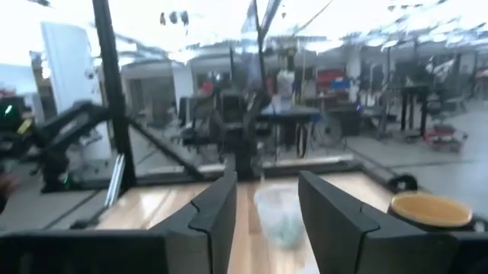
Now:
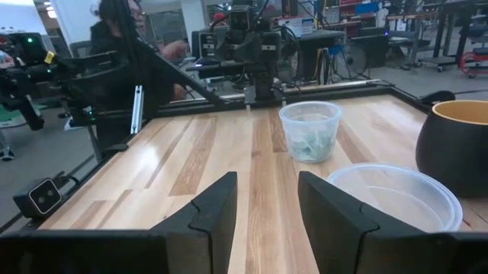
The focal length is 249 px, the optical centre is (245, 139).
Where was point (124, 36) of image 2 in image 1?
[113, 110]
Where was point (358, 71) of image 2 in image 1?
[336, 139]
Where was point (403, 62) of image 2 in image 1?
[375, 132]
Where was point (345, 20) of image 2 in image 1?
[321, 93]
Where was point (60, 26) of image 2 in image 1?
[52, 85]
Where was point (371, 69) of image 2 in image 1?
[347, 138]
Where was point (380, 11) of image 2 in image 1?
[351, 88]
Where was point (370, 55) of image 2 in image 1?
[345, 127]
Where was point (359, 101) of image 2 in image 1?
[333, 179]
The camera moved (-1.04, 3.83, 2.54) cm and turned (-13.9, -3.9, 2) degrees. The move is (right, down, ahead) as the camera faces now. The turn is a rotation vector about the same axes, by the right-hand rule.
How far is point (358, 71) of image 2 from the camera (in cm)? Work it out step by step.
Match in image 1: (336, 139)
Lens distortion: small
Corrected for the turn = (336, 139) rotated by (13.9, 3.9, -2) degrees = (358, 73)
Parallax in y = 73 - 71 = 2 px, too small to triangulate
Estimated depth ≈ 369.6 cm
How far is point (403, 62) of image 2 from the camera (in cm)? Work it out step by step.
Match in image 1: (375, 132)
Lens distortion: small
Corrected for the turn = (375, 132) rotated by (13.9, 3.9, -2) degrees = (402, 63)
Parallax in x = 402 - 403 = -1 px, too small to triangulate
Estimated depth ≈ 409.8 cm
